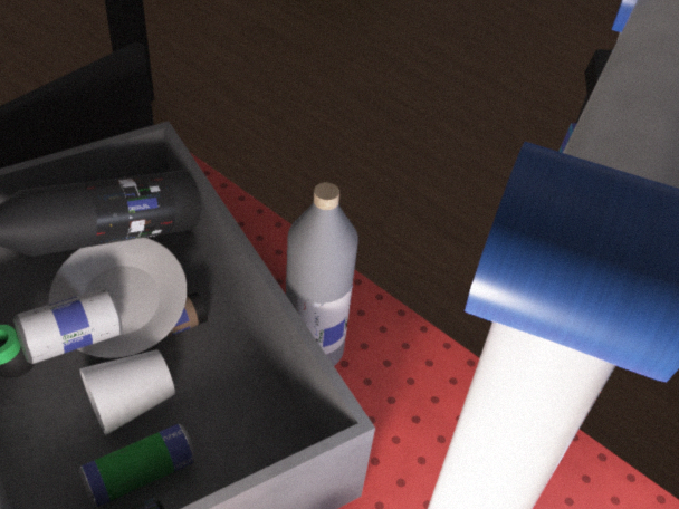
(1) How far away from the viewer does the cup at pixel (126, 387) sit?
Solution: 1017 mm
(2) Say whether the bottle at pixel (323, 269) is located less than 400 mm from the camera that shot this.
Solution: nope
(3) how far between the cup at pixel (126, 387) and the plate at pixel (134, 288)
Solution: 177 mm
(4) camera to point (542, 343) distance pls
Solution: 374 mm
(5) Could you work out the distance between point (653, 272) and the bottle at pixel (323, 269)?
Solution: 681 mm
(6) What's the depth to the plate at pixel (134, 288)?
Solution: 1146 mm
